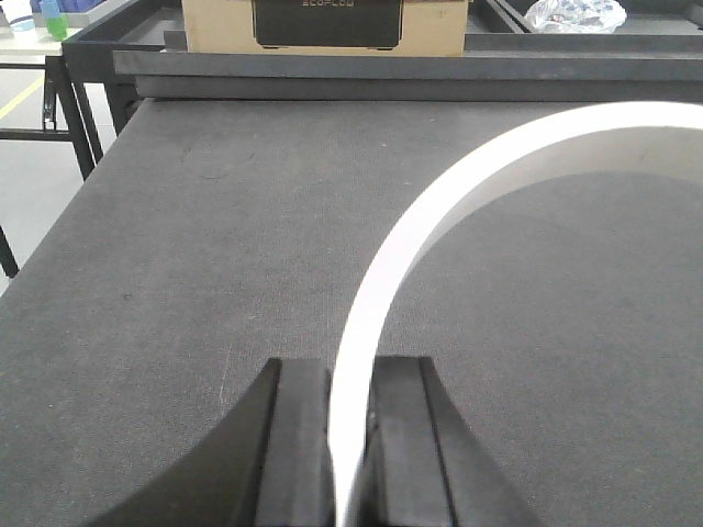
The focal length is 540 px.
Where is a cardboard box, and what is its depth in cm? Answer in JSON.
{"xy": [385, 27], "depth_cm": 90.5}
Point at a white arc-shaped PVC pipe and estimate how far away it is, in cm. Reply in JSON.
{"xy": [645, 137], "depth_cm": 13.2}
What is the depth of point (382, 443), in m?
0.079
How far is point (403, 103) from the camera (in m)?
0.946
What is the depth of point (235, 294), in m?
0.536
